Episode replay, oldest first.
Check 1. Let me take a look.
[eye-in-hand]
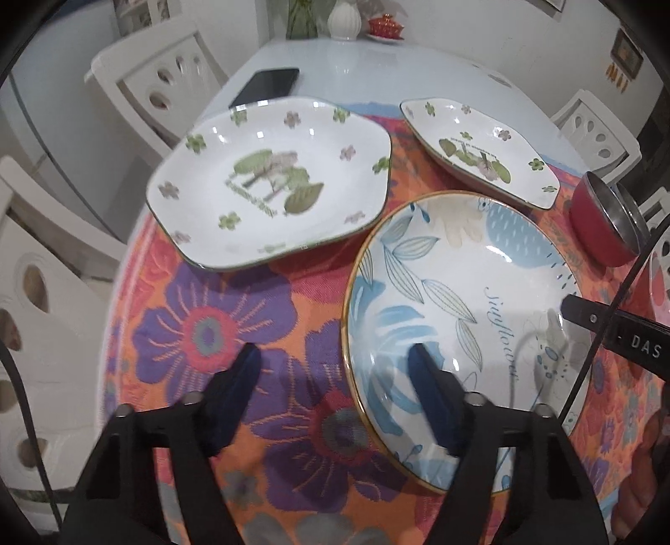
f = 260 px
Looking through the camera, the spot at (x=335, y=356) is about 144 millimeters away.
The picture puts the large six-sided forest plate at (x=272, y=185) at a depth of 190 millimeters.
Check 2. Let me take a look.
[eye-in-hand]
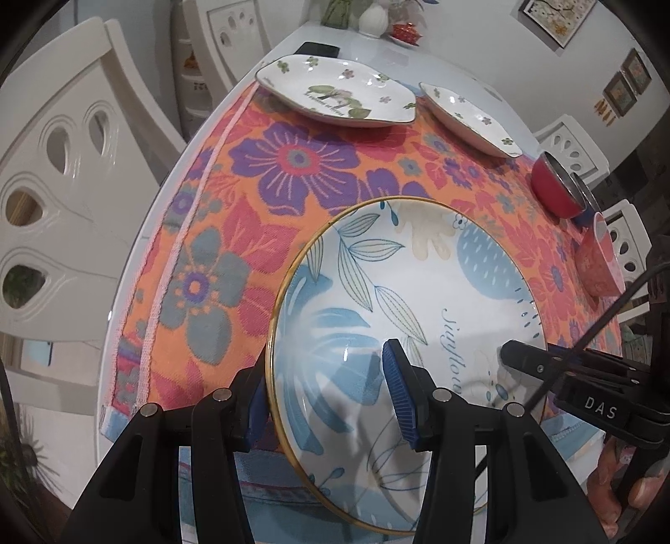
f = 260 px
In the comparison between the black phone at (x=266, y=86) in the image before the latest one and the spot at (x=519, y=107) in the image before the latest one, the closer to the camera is the black phone at (x=266, y=86) in the image before the latest one.
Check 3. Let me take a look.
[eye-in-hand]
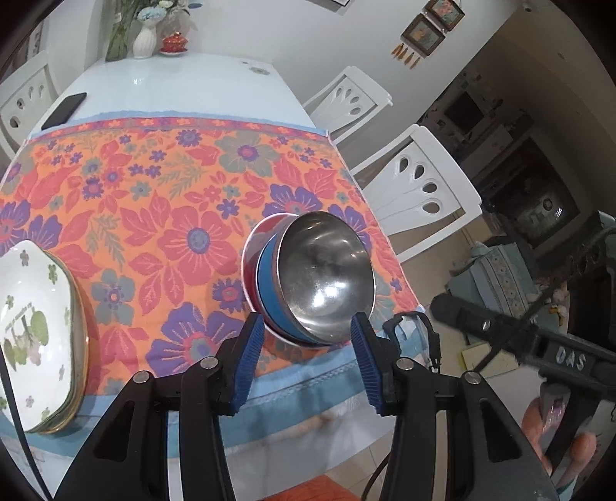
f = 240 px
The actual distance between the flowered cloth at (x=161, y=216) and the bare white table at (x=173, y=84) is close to 477 millimeters.
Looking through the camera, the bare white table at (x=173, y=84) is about 435 millimeters away.
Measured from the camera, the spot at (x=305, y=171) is 435 millimeters away.
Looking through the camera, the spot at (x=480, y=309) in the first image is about 153 millimeters away.
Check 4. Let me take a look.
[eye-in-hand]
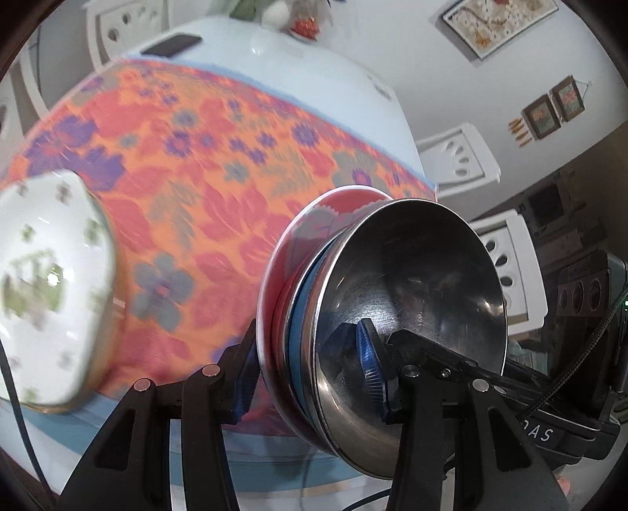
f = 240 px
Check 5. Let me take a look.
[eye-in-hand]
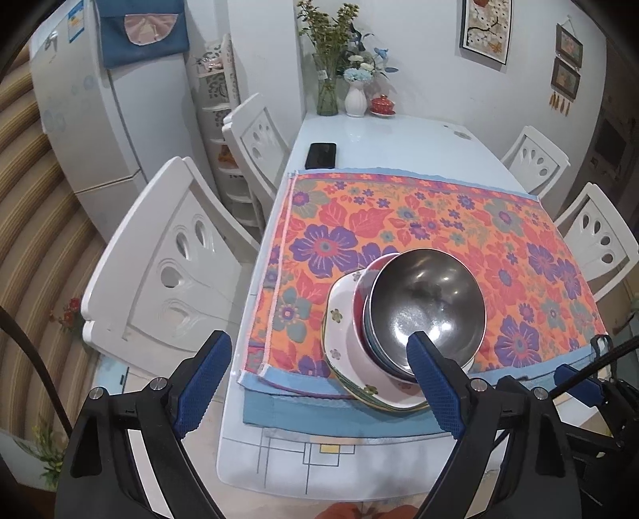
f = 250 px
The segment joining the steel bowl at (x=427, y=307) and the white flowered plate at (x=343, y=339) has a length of 101 millimeters.
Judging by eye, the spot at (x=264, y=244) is 434 millimeters from the camera.
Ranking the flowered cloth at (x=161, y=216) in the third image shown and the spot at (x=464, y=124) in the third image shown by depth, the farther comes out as the spot at (x=464, y=124) in the third image shown.
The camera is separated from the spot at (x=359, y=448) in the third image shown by 230 millimeters.
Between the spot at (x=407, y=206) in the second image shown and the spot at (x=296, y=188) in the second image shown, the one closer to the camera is the spot at (x=407, y=206) in the second image shown.
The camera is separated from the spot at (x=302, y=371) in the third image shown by 249 millimeters.
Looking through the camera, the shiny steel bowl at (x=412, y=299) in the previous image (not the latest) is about 159 millimeters away.
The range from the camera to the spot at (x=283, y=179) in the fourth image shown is 286 millimeters.
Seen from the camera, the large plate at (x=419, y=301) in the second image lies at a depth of 154 millimeters.
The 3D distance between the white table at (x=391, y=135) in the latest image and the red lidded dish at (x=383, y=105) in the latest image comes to 235 millimeters.
